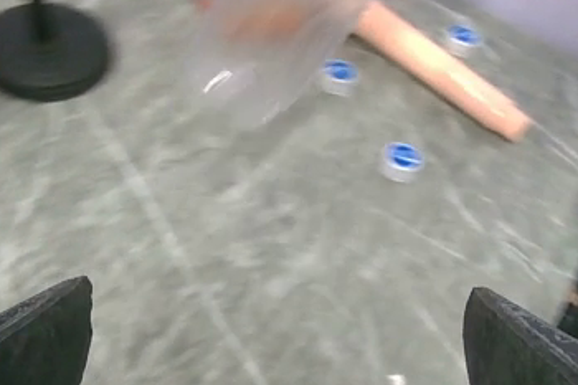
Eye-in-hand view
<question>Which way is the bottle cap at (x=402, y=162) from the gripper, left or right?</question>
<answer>Right.</answer>
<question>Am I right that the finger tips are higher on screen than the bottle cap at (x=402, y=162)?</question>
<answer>No.</answer>
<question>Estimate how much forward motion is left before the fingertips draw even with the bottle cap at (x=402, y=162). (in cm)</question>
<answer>28.7 centimetres.</answer>
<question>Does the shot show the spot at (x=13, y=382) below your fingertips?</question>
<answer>Yes.</answer>
